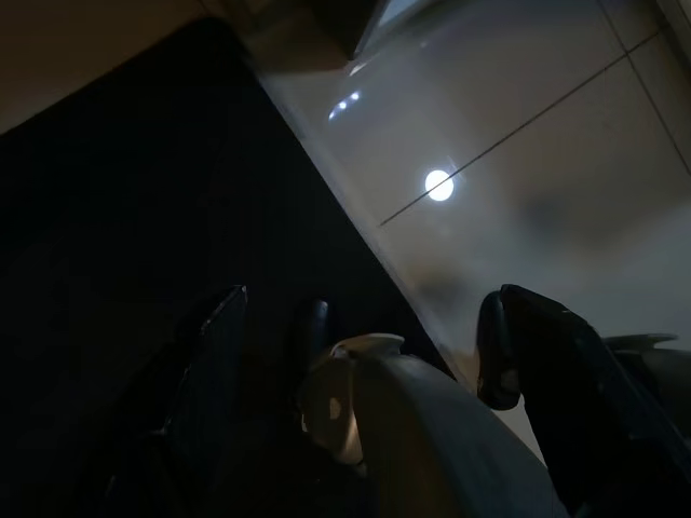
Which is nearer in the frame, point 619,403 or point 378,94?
point 619,403

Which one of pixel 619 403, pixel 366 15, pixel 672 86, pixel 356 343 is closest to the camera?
pixel 619 403

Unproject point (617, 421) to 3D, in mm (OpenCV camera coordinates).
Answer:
(40, 25, 67)

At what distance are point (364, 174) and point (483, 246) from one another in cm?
23.2

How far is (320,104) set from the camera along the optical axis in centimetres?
69.9

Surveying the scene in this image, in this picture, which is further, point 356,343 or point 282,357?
point 282,357

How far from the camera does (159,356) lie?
0.263 feet

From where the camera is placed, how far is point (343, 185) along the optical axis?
0.704m

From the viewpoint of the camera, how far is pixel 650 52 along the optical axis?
766 mm

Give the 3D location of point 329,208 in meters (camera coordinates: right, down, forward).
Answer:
(-0.034, -0.071, 0.659)

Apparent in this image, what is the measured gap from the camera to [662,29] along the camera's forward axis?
0.767m

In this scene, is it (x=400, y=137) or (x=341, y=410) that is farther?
(x=400, y=137)

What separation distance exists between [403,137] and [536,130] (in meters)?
0.230

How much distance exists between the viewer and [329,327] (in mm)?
645

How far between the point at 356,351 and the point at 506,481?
0.799 ft

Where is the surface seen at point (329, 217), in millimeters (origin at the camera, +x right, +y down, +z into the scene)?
(-34, -59, 662)

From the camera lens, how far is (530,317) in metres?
0.097

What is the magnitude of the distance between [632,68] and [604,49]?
63mm

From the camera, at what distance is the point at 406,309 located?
68.9cm

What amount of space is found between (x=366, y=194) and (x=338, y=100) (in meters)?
0.156

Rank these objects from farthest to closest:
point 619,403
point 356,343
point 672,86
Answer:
point 672,86 > point 356,343 > point 619,403

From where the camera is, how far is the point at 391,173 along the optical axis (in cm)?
71.2

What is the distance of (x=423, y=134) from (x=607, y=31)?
0.359 m
